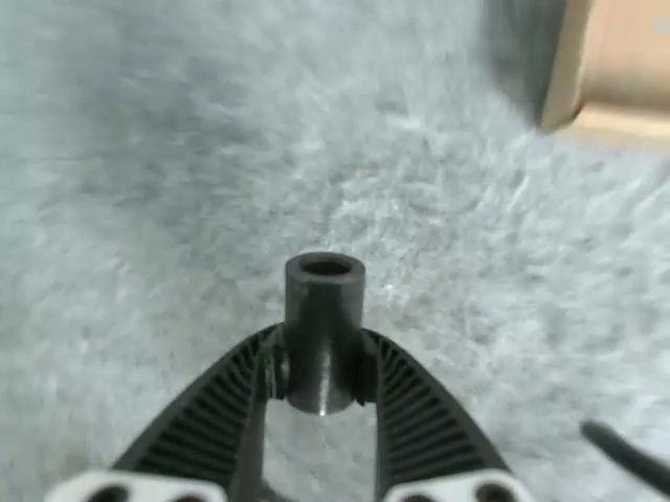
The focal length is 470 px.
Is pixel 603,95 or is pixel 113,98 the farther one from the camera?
Pixel 113,98

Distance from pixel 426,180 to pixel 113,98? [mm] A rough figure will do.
150 mm

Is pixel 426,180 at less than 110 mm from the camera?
No

